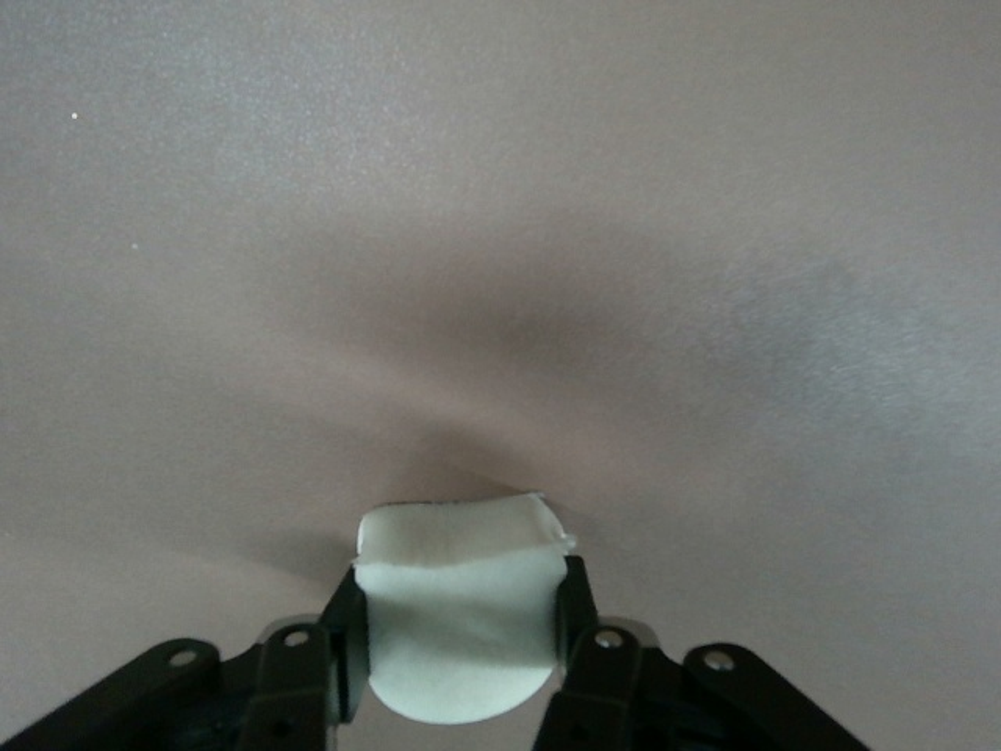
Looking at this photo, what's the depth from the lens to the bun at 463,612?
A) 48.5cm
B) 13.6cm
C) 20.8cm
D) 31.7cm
B)
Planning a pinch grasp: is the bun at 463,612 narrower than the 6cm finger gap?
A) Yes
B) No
A)
